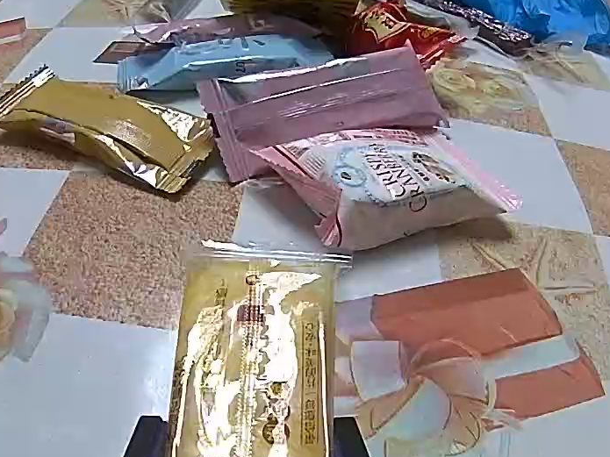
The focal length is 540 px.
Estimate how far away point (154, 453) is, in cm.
10.4
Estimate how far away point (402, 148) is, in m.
0.169
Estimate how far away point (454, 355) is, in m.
0.141
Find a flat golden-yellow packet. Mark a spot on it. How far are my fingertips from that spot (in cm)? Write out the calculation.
Where the fingertips would meet: at (252, 445), depth ≈ 12.9 cm
Flat golden-yellow packet: at (253, 398), depth ≈ 11.8 cm
Forward = object depth - fingertip depth = 11.8 - 12.9 = -1.1 cm
Right of the fingertips ≈ 0.0 cm
Down from the fingertips ≈ -1.4 cm
Total distance = √(forward² + right² + down²) = √((-1.1)² + 0.0² + (-1.4)²) = 1.8 cm
